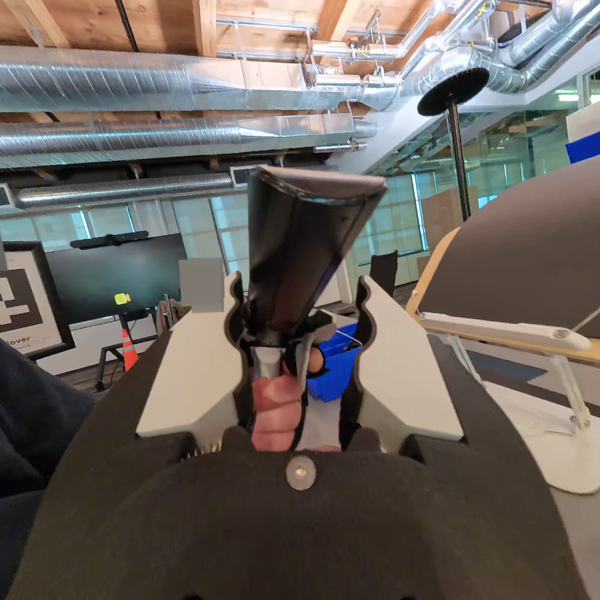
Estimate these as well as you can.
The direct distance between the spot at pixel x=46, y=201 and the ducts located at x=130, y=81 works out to 2.81 metres.
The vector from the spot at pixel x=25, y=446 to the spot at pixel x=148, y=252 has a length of 3.86 metres.
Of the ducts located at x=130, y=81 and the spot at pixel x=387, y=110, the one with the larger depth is the spot at pixel x=387, y=110.
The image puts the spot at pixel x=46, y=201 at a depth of 3.75 metres.
